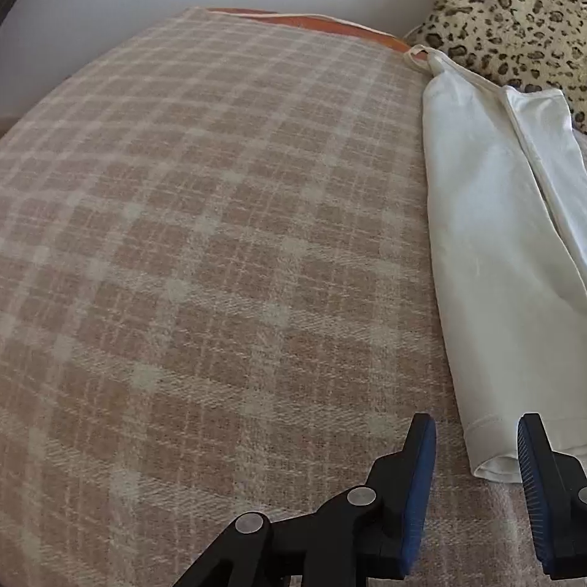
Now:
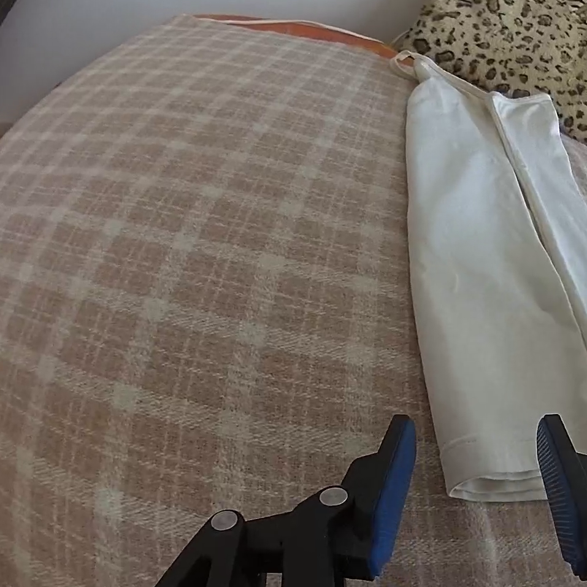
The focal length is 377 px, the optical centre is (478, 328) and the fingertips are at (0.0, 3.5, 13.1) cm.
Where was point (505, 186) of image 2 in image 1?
[520, 178]
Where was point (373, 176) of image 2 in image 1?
[392, 165]
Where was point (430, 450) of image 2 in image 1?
[453, 430]
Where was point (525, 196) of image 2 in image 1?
[540, 188]
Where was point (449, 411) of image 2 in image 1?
[472, 392]
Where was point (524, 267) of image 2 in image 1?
[541, 255]
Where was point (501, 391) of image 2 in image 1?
[521, 373]
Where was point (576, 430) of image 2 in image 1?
out of view
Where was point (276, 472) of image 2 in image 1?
[300, 451]
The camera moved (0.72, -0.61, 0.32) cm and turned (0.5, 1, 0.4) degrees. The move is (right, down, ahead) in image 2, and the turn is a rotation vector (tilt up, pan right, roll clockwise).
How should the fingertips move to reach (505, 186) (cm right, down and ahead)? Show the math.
Same point in image 1: (520, 178)
Lens distortion: small
With the camera's turn undone = (520, 178) rotated by (-0.5, -1, -0.4) degrees = (512, 182)
Parallax in x = 512 - 505 = 7 px, too small to triangulate
Depth ≈ 28.7 cm
Right of the camera ≈ 2.2 cm
Down from the camera ≈ -11.3 cm
Offset = (right, down, depth) - fingertips = (2.2, -11.3, 28.7) - (0.0, 3.5, 13.1) = (2.2, -14.8, 15.6) cm
Between the fingers? no
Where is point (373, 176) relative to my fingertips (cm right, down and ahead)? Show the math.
Same point in image 1: (392, 165)
Lens distortion: too large to triangulate
Depth ≈ 22.8 cm
Right of the camera ≈ -6.9 cm
Down from the camera ≈ -10.0 cm
Offset = (right, down, depth) - fingertips = (-6.9, -10.0, 22.8) - (0.0, 3.5, 13.1) = (-6.9, -13.5, 9.7) cm
Between the fingers? no
